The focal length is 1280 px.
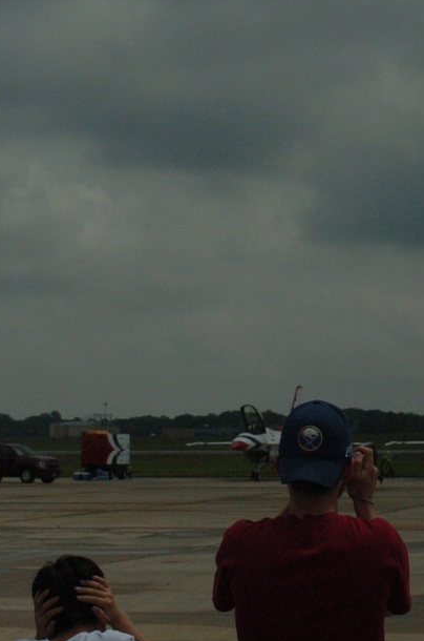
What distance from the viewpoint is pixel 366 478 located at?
389 cm

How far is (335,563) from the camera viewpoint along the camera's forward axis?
3496mm

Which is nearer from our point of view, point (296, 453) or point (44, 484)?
point (296, 453)

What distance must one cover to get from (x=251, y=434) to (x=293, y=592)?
5466 cm

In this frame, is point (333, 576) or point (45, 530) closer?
point (333, 576)

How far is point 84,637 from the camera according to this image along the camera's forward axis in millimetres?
3979

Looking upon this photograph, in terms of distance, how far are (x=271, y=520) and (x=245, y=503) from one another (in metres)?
33.4

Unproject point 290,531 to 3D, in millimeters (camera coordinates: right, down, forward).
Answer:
(221, 591, 3589)

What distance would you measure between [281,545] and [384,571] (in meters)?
0.29

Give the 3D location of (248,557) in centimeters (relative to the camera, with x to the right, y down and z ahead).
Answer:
(10, 66, 358)

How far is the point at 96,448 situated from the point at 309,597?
189ft

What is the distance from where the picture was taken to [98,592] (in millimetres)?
4054

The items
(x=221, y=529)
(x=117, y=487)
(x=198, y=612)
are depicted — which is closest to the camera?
(x=198, y=612)

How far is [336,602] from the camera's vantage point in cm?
347

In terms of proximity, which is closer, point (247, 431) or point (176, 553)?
point (176, 553)

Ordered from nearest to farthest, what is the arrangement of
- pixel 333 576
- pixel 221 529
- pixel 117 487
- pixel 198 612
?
pixel 333 576
pixel 198 612
pixel 221 529
pixel 117 487

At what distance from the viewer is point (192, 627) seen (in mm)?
12981

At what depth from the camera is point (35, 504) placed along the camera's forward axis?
39.2 metres

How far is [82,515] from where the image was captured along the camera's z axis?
109 ft

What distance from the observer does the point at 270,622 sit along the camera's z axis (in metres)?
3.51

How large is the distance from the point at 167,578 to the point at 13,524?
12.9 meters

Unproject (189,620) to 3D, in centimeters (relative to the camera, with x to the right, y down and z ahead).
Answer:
(-22, 314, 1354)

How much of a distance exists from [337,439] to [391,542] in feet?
1.08
